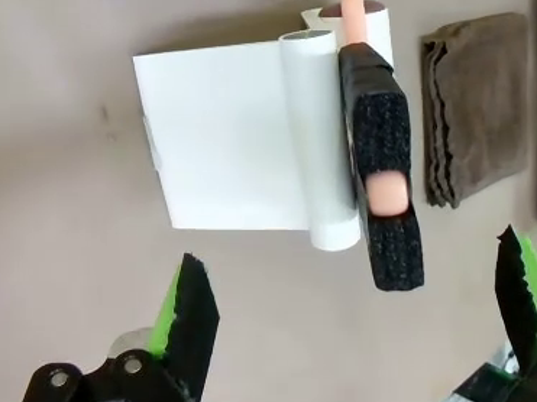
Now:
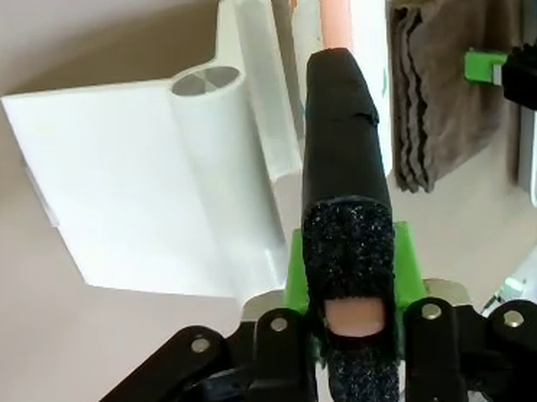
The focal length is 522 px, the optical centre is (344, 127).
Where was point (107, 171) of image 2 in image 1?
[215, 116]
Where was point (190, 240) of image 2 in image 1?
[275, 175]
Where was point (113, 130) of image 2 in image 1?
[226, 81]
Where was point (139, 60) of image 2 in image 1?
hidden
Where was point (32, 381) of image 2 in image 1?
[108, 315]
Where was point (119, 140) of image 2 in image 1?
[230, 90]
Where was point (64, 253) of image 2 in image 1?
[159, 198]
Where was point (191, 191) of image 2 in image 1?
[282, 130]
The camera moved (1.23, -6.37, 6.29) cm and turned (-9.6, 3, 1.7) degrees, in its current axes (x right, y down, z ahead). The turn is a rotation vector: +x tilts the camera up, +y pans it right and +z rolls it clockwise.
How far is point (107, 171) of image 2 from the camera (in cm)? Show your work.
Same point in image 1: (215, 116)
Lens distortion: too large to triangulate
Estimated depth ≈ 19.0 cm
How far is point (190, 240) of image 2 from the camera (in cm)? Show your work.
Same point in image 1: (275, 175)
Lens distortion: too large to triangulate
Estimated depth ≈ 20.0 cm
